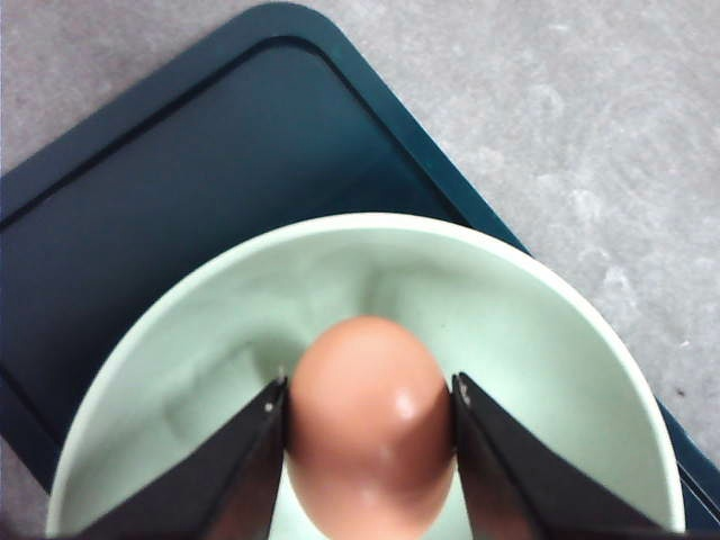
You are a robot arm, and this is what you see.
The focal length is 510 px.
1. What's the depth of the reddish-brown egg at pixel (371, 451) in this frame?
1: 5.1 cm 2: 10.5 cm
2: 10.5 cm
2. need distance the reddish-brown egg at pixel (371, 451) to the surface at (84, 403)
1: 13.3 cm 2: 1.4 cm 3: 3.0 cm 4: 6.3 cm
4: 6.3 cm
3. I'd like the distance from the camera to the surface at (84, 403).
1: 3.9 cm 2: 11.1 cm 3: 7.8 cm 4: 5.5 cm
2: 11.1 cm
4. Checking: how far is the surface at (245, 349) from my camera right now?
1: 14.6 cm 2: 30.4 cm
1: 14.6 cm
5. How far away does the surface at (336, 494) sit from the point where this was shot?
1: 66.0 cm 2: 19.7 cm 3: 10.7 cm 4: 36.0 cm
3: 10.7 cm
